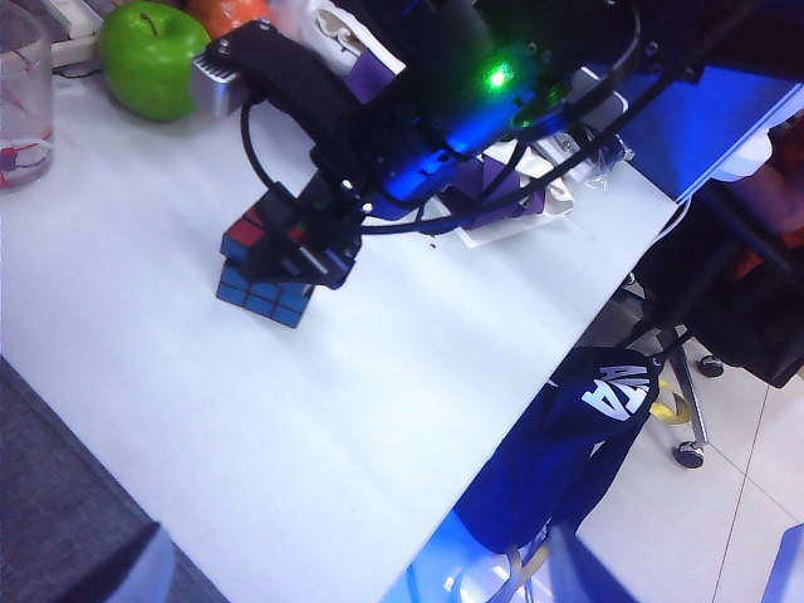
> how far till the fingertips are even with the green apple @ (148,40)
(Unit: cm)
37.0 centimeters
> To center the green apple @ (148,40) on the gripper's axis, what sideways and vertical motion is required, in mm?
177 millimeters to the left, 46 millimeters up
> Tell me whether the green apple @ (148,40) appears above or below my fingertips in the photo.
above
